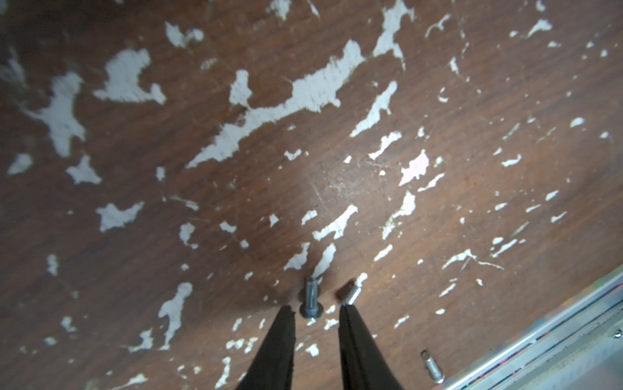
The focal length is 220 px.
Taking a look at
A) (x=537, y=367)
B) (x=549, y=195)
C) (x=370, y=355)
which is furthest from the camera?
(x=537, y=367)

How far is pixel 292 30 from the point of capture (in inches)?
2.63

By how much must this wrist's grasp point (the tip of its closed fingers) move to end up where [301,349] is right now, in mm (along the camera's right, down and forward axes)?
(-7, 27, 20)

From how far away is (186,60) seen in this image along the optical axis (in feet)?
0.21

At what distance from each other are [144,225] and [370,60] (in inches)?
3.71

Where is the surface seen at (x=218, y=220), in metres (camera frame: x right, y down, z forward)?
(-0.035, 0.010, 0.081)

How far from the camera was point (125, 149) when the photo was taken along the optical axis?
6.6 cm

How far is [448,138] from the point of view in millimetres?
94

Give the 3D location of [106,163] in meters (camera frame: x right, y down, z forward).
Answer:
(-0.063, -0.008, 0.066)

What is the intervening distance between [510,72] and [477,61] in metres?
0.02

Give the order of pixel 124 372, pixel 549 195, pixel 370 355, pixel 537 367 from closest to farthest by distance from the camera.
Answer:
pixel 370 355 < pixel 124 372 < pixel 549 195 < pixel 537 367

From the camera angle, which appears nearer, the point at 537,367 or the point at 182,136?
the point at 182,136

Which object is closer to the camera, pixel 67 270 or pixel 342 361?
pixel 67 270

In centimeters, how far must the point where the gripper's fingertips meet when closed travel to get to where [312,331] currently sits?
2.4

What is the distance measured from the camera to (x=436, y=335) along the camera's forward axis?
144mm

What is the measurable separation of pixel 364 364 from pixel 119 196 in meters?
0.09

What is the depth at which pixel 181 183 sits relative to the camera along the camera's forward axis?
0.07 metres

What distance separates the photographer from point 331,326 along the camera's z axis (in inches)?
4.54

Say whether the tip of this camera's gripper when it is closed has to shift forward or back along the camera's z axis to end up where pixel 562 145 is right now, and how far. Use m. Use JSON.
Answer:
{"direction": "forward", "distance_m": 0.018}

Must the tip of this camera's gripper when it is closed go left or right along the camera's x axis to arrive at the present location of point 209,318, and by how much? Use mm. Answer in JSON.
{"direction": "left", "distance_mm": 45}

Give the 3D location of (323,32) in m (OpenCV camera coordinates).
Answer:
(0.003, -0.047, 0.069)

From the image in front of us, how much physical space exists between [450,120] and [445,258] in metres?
0.07

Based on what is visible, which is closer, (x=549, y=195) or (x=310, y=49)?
(x=310, y=49)

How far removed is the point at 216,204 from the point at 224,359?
0.247 ft

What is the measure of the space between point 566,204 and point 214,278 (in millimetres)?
199

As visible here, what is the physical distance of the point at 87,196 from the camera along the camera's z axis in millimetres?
68

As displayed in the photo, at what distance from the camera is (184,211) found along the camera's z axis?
3.02 inches
